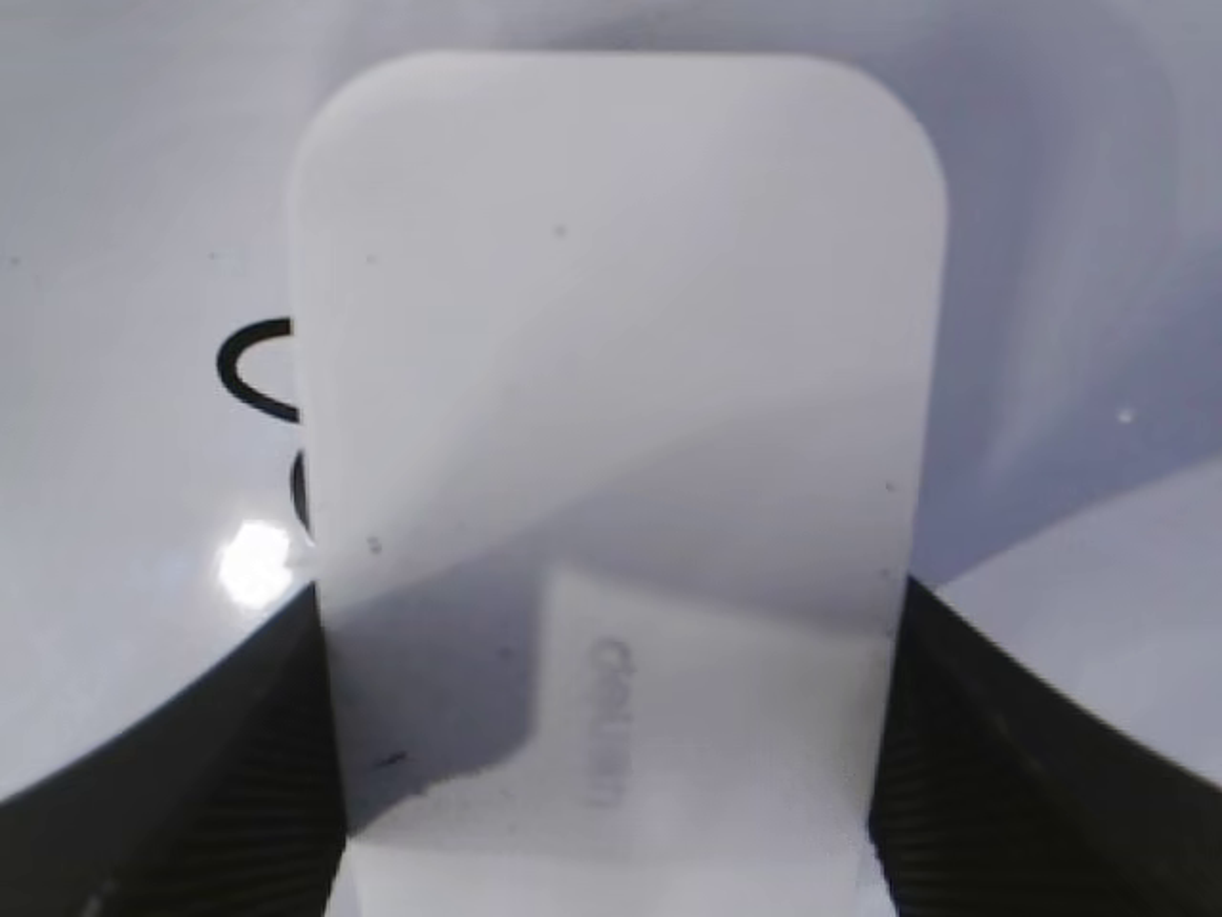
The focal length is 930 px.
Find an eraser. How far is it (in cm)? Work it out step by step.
Position in the image: (611, 383)
Edges: (308, 485), (917, 485)
Span in the image = 917 − 308 = 609 px
Physical span ≈ 6.2 cm
Distance from the camera = focal length × physical span / span in the image = 930 × 6.2 / 609 = 9.5 cm
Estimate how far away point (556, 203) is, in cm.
8.8
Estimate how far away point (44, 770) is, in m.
0.153
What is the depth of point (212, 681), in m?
0.088
